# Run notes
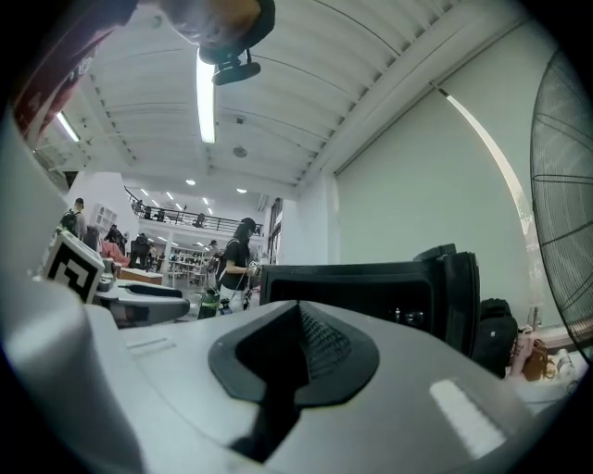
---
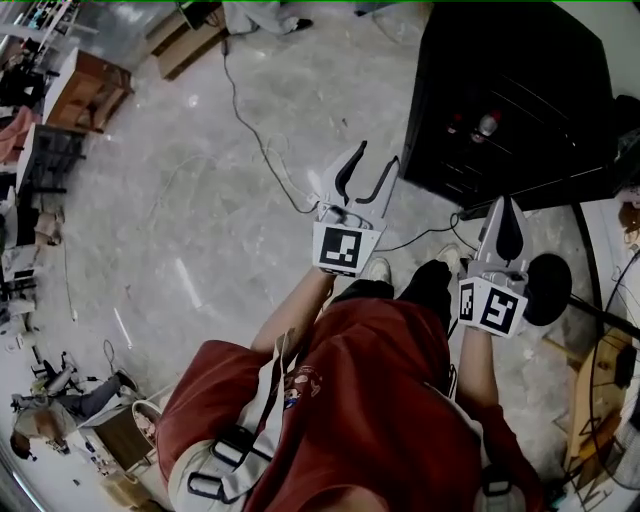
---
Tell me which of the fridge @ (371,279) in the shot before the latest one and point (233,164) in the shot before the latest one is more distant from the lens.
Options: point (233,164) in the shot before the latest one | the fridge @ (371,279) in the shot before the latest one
point (233,164) in the shot before the latest one
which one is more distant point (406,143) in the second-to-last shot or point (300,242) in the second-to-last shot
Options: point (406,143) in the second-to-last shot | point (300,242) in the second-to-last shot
point (300,242) in the second-to-last shot
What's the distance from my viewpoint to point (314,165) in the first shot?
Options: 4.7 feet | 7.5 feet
7.5 feet
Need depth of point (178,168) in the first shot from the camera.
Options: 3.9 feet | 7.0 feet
7.0 feet
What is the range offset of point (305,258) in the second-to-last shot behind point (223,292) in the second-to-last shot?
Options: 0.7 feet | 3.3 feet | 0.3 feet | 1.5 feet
3.3 feet
